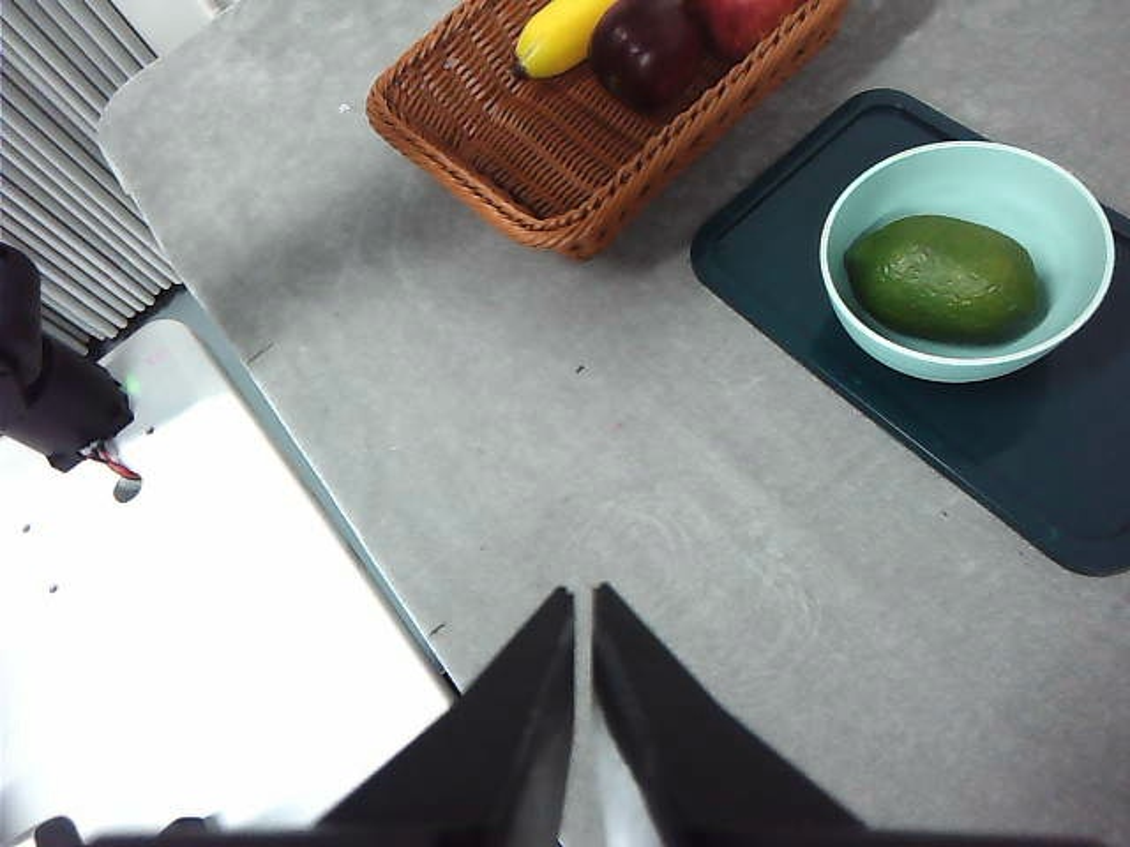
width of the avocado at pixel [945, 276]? About 5.7 centimetres.
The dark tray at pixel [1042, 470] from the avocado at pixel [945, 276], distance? About 9.9 centimetres.
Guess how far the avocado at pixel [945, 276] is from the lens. About 35.9 centimetres.
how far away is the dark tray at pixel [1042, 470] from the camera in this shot About 36.2 centimetres.
